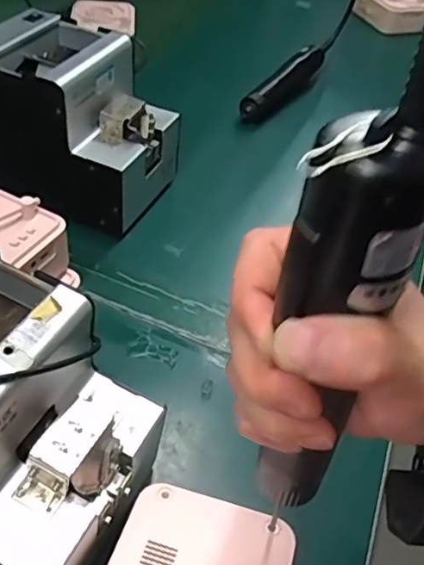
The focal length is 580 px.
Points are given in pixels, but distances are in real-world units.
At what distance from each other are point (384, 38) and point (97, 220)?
2.422 feet

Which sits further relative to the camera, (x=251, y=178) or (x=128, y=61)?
(x=251, y=178)

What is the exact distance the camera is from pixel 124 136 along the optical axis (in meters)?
0.548

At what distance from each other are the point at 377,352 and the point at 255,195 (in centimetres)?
53.1

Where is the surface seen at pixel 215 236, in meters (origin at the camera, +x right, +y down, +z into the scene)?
(0.003, -0.049, 0.620)

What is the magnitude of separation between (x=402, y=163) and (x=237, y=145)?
24.16 inches

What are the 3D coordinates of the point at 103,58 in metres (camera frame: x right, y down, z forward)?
(-0.100, -0.208, 0.536)

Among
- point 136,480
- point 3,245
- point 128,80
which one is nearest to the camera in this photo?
point 136,480

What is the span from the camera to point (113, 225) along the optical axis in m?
0.559

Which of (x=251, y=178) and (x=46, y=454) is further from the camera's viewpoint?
(x=251, y=178)

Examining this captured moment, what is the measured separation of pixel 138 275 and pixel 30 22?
268 mm

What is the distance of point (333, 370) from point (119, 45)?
0.472 m

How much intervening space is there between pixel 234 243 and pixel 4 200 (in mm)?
251

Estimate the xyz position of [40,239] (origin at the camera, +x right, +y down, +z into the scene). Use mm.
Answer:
(-130, -33, 432)

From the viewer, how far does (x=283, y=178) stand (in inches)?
27.81

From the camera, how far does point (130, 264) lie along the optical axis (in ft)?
1.795

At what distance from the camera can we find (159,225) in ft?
1.970

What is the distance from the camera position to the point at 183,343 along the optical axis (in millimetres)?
493

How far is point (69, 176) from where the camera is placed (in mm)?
544

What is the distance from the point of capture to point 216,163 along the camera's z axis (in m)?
0.713

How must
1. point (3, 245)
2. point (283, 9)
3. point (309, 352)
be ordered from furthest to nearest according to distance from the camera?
point (283, 9)
point (3, 245)
point (309, 352)

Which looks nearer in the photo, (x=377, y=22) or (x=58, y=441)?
(x=58, y=441)

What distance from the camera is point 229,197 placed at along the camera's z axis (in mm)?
682
